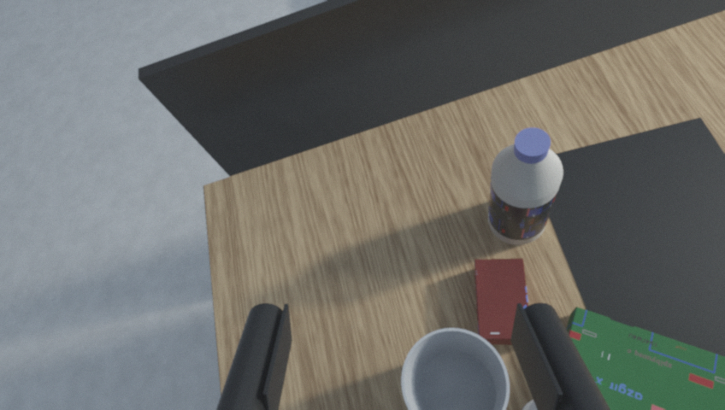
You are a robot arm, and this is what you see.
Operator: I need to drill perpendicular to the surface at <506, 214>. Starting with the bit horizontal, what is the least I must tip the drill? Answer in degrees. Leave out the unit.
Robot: 0
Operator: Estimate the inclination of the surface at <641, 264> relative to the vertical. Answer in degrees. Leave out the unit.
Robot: 90
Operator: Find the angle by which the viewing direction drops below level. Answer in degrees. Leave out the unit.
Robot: 61
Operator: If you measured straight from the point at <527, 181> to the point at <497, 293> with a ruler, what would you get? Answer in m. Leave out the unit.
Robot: 0.130
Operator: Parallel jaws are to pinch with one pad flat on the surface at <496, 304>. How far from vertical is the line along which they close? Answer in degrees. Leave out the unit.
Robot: 0
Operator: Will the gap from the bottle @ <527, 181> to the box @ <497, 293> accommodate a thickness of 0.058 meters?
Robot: No
